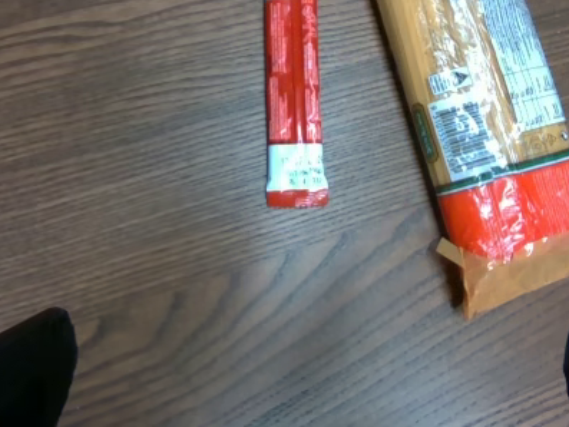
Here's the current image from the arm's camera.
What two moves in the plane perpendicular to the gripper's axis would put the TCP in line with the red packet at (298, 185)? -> left 0.8 centimetres, then down 4.5 centimetres
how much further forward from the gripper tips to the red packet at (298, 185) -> 15.0 centimetres
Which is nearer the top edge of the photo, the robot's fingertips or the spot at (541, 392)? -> the robot's fingertips
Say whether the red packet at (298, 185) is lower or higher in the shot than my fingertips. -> higher
